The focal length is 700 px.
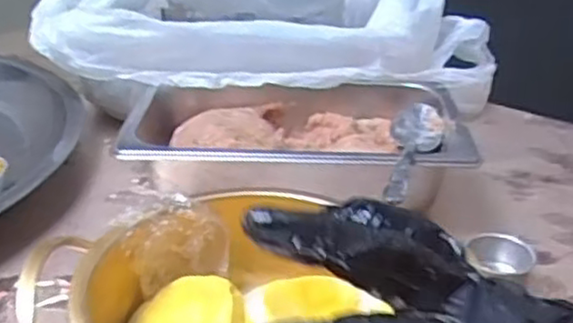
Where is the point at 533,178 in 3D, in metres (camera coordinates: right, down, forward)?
(0.211, 0.015, 0.603)

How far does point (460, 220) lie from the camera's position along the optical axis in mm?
527

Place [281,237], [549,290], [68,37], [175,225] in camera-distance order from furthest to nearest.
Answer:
[68,37] → [549,290] → [175,225] → [281,237]

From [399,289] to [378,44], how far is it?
43.4 centimetres

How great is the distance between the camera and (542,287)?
0.466m

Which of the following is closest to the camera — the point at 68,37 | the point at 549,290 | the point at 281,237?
the point at 281,237

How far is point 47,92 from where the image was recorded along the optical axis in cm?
68.4

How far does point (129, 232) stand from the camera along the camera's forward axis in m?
0.382

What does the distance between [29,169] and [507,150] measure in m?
0.425

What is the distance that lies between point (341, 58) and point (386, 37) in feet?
0.146

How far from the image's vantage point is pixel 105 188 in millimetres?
569

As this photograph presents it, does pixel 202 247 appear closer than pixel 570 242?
Yes

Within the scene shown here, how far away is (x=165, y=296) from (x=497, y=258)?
227 millimetres

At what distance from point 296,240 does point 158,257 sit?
20.1cm

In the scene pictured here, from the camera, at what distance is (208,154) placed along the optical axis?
488 mm

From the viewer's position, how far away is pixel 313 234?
0.725 feet

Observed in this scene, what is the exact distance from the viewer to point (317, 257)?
22.2 cm

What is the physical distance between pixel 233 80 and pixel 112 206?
148 mm

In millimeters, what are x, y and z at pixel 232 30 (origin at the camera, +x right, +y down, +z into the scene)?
(-46, -111, 592)

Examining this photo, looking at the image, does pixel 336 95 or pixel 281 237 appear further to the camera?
pixel 336 95

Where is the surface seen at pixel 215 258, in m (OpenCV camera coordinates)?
(-0.043, 0.058, 0.422)

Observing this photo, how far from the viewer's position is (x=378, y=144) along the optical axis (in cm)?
56.1

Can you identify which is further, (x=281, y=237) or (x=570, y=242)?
(x=570, y=242)
